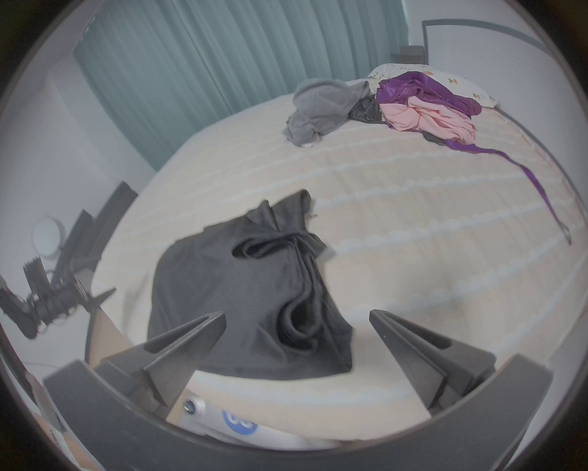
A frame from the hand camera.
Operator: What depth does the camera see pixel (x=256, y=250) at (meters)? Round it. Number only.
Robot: 0.19
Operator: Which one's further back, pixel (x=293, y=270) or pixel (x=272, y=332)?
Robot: pixel (x=293, y=270)
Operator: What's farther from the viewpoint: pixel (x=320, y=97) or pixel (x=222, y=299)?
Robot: pixel (x=320, y=97)
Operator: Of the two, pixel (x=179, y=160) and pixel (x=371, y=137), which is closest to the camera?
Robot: pixel (x=371, y=137)
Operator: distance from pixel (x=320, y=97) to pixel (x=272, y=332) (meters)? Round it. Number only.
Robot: 0.47
